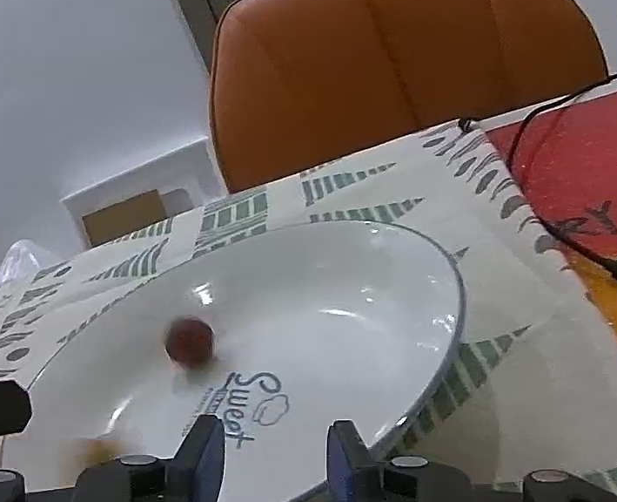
range to pixel [434, 436]: 0.230 metres
pixel [66, 71] range from camera: 1.679 metres
pixel [490, 356] observed depth: 0.253 metres
closer one (pixel [142, 140], pixel [539, 213]): Pixel [539, 213]
straight-line distance pixel [434, 436] to pixel [54, 305]: 0.352 metres
depth of pixel [54, 305]: 0.481 metres
